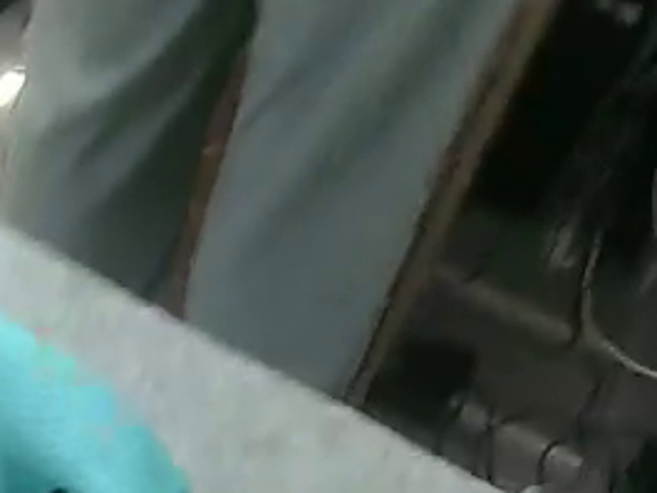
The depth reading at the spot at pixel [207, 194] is 1.07 meters.
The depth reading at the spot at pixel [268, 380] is 0.51 meters.
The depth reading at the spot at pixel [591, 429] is 1.51 meters.
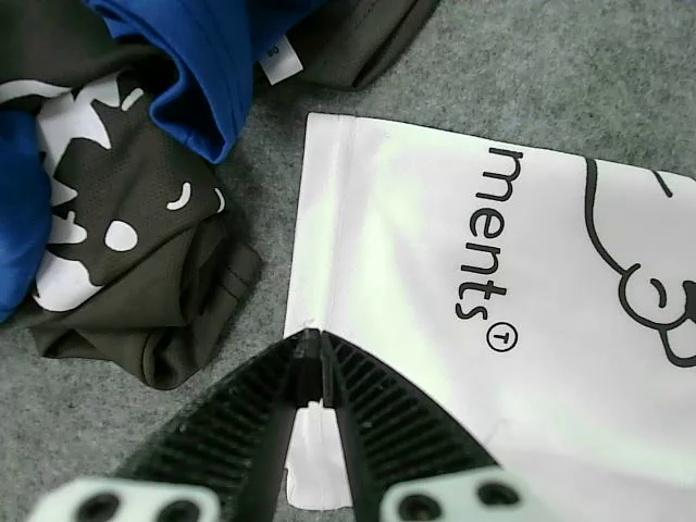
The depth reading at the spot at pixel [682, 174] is 0.19 meters.
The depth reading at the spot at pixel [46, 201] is 0.16 meters.
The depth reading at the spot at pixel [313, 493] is 0.20 meters.
